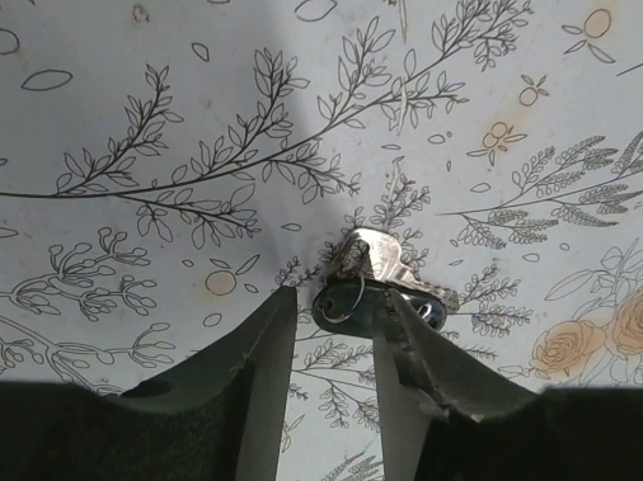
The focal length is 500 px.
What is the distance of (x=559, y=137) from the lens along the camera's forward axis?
15.2 centimetres

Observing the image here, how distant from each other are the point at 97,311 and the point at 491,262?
0.127 metres

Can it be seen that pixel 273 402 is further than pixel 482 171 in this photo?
No

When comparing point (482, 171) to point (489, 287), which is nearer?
point (482, 171)

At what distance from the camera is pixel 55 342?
150 millimetres

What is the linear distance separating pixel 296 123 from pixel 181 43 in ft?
0.114

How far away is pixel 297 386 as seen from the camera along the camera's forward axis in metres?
0.177

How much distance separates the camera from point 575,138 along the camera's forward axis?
0.153m

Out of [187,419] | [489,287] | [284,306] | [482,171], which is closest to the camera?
[187,419]

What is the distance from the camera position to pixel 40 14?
11.3 centimetres

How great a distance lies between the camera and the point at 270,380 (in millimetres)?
96

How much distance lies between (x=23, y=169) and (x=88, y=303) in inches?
1.66

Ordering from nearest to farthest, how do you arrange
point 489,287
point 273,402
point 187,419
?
point 187,419, point 273,402, point 489,287

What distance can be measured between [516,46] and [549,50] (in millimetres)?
11

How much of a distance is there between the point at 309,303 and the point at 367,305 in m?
0.019

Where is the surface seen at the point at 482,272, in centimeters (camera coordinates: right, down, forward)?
(5.6, 1.1, 17.0)

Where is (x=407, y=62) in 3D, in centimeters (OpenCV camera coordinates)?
(2.3, -4.8, 13.3)

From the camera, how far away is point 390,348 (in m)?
0.096

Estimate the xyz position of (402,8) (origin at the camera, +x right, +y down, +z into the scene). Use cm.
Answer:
(2.1, -6.0, 12.6)

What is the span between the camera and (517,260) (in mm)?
171

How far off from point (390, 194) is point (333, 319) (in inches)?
1.76

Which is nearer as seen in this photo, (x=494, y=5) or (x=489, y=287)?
(x=494, y=5)

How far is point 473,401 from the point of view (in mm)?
67
